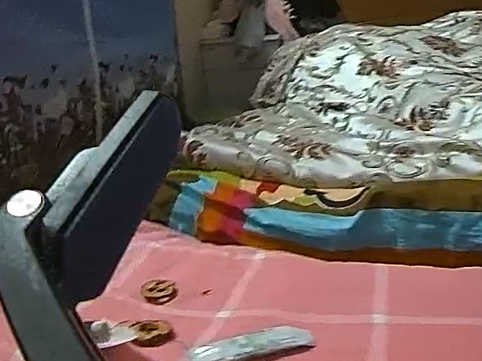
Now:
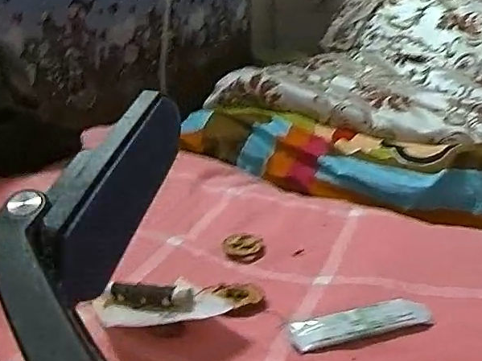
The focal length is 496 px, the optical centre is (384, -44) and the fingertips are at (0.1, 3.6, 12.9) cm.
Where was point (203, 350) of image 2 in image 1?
out of view
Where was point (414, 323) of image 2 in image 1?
[296, 345]
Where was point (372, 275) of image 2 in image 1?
[268, 307]
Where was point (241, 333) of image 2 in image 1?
[151, 358]
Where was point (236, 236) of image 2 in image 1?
[152, 282]
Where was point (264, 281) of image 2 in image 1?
[174, 317]
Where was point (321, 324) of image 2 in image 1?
[215, 348]
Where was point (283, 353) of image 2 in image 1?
out of view
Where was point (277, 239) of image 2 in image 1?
[188, 282]
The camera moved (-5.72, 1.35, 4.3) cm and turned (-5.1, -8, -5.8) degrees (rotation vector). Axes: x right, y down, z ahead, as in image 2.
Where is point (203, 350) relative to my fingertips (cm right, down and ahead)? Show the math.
Same point in image 1: out of view, so can't triangulate
Estimated depth ≈ 17.1 cm
Right of the camera ≈ -8.8 cm
Down from the camera ≈ 19.3 cm
From the fingertips = (right, down, depth) - fingertips = (-8.8, 19.3, 17.1) - (0.1, 3.6, 12.9) = (-8.9, 15.7, 4.2) cm
Between the fingers? no
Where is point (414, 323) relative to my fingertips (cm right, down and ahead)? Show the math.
Same point in image 1: (296, 345)
Lens distortion: too large to triangulate
Estimated depth ≈ 20.5 cm
Right of the camera ≈ 1.6 cm
Down from the camera ≈ 19.2 cm
From the fingertips = (right, down, depth) - fingertips = (1.6, 19.2, 20.5) - (0.1, 3.6, 12.9) = (1.5, 15.6, 7.6) cm
Between the fingers? no
